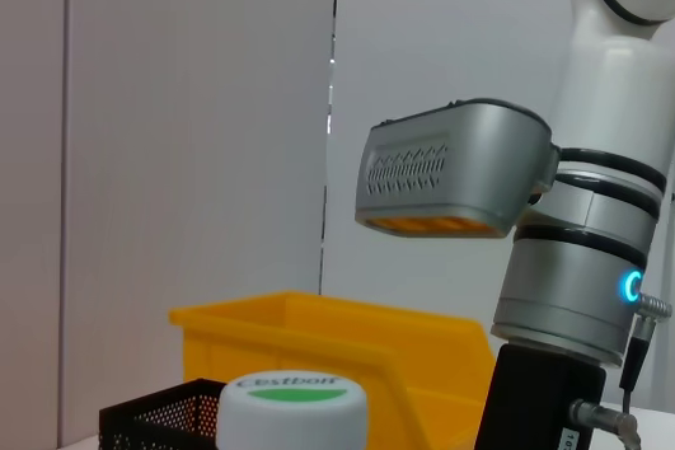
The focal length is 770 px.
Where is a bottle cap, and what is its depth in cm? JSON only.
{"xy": [293, 426], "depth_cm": 15.2}
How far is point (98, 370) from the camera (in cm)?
63.1
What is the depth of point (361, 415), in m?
0.164
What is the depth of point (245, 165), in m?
0.783
